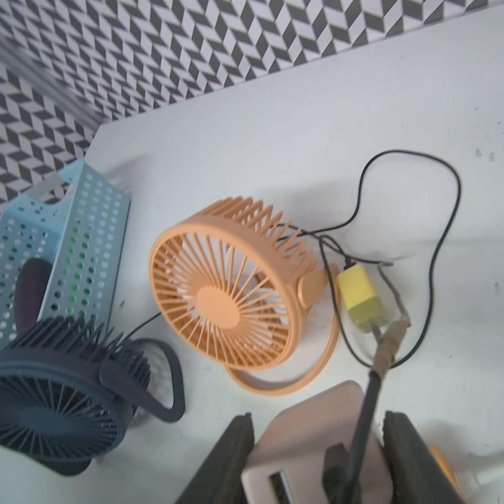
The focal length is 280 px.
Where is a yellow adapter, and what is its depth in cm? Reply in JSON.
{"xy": [357, 297], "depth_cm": 22.5}
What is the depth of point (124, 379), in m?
0.25
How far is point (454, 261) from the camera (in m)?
0.24
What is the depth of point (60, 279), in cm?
34.1
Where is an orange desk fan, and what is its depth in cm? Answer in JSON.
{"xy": [227, 297], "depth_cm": 20.8}
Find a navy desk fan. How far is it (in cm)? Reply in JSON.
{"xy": [48, 405], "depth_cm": 23.6}
